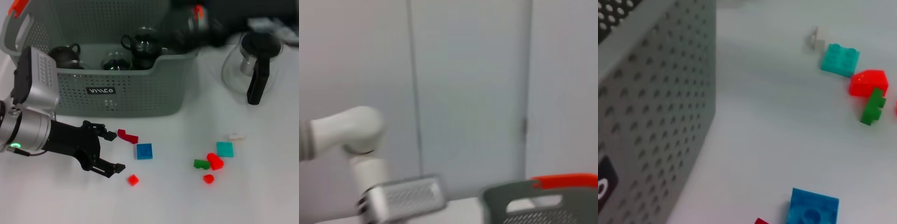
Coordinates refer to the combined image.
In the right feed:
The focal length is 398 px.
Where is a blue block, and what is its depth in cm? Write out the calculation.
Position in the image: (814, 207)
Endpoints: (789, 205), (837, 213)
Apparent span = √((837 − 789)² + (213 − 205)²) = 49 px
Real span ≈ 3.1 cm
Distance from the camera = focal length × real span / apparent span = 398 × 3.1 / 49 = 25.2 cm
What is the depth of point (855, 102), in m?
0.346
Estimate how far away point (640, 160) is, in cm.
18.6
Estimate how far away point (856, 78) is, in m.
0.348
